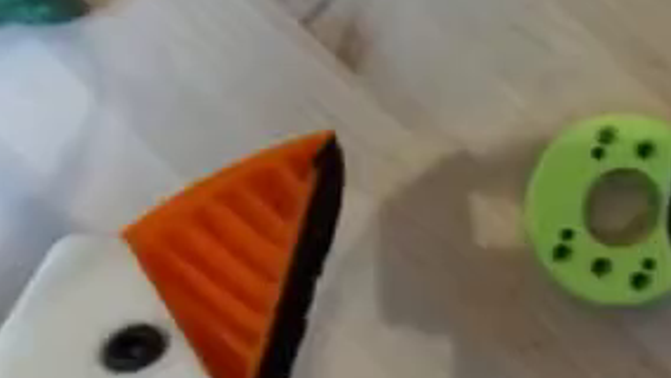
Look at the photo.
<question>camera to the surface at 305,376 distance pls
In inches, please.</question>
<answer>16.8 inches</answer>
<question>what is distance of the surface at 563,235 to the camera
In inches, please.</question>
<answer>15.3 inches</answer>
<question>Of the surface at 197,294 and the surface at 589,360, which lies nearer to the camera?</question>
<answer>the surface at 197,294</answer>
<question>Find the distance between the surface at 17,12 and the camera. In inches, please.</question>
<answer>17.1 inches</answer>
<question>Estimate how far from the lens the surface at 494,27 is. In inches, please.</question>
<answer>16.1 inches</answer>
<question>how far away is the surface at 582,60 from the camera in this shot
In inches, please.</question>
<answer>15.8 inches</answer>
